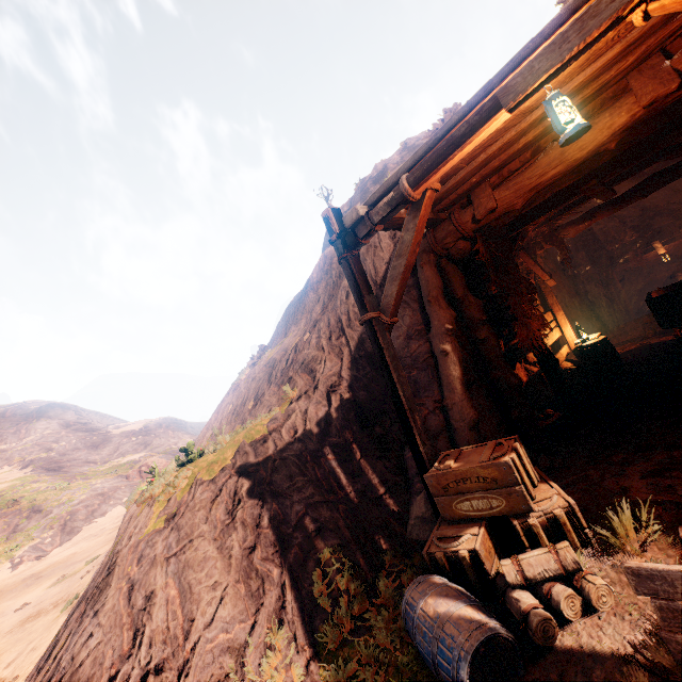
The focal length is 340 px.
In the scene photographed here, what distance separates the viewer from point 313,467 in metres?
5.86

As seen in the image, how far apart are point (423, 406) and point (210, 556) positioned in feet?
12.4

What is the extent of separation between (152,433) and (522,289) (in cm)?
6469

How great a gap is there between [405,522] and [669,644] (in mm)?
3367

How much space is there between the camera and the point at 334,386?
743cm

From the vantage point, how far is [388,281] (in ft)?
14.8

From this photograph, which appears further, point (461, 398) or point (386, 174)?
point (386, 174)

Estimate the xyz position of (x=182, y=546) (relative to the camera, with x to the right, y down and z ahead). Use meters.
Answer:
(-2.26, 2.93, 4.87)

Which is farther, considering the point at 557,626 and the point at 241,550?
the point at 241,550

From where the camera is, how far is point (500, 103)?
300cm

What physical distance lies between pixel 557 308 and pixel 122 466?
49.8 meters

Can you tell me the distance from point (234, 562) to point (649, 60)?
799 centimetres

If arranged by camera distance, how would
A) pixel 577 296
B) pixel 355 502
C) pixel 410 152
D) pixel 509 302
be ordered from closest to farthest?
pixel 355 502 → pixel 509 302 → pixel 577 296 → pixel 410 152

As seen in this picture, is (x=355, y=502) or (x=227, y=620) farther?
(x=355, y=502)

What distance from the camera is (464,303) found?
6289 mm

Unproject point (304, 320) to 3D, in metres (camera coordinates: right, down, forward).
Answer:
(-1.36, -0.77, 12.57)

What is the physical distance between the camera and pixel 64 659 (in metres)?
4.18

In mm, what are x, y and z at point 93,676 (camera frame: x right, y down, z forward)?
(-2752, 3722, 3787)

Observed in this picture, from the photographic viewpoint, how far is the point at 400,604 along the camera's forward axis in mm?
3918

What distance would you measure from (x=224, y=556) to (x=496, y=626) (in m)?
3.47

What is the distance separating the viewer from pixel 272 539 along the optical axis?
190 inches

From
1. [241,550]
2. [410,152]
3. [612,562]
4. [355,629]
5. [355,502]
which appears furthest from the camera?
[410,152]

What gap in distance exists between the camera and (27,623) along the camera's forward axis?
11.2 metres
